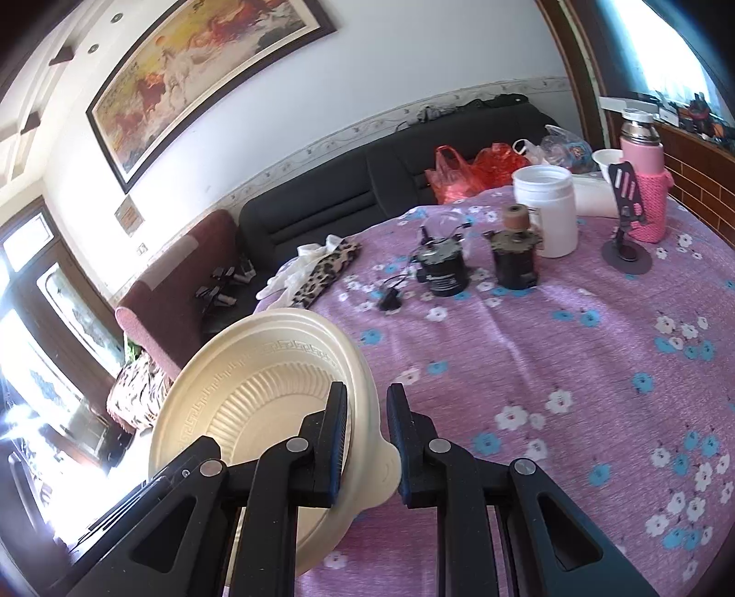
point column 308, row 132 z distance from camera: 52.3 inches.
point column 414, row 185 distance from lens: 47.6 inches.
farther from camera (point column 344, row 413 vs point column 392, row 152): Point column 392, row 152.
closer one (point column 560, row 452, point column 185, row 256): Point column 560, row 452.
point column 182, row 120 observed depth: 46.7 inches.
